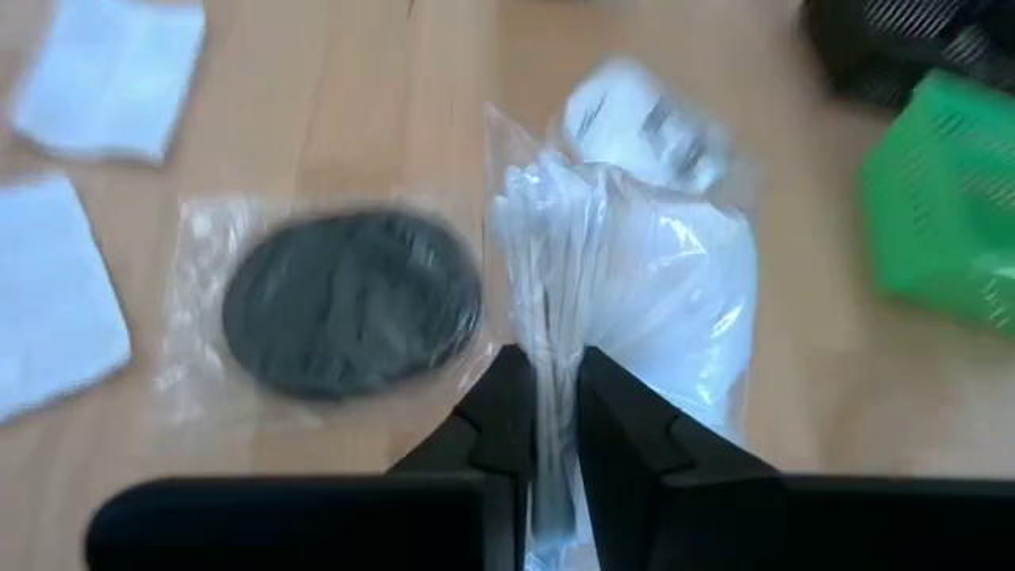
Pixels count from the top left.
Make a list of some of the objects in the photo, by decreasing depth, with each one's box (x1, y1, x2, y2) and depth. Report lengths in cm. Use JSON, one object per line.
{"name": "green plastic basket", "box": [863, 73, 1015, 335], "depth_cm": 24.2}
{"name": "white cloth", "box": [11, 0, 205, 163], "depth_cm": 22.4}
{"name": "black round disc", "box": [222, 211, 481, 400], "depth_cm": 19.7}
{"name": "white cloth", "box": [0, 176, 132, 422], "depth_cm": 17.9}

